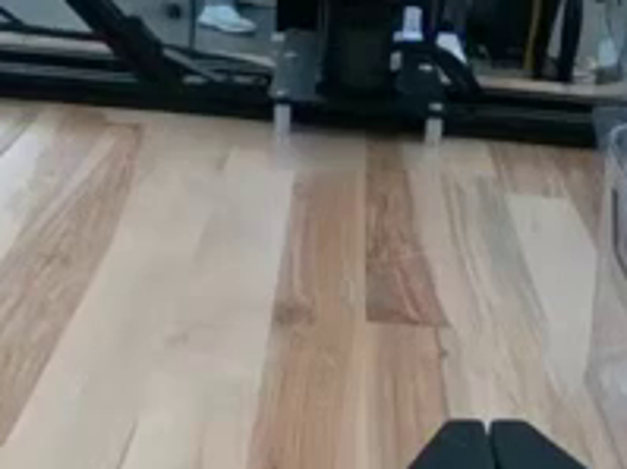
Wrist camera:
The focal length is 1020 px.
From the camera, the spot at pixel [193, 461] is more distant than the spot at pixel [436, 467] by 281 millimetres.
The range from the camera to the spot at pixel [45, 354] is 432 millimetres.
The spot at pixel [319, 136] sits 721 millimetres from the camera.
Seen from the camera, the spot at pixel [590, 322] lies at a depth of 491 millimetres.
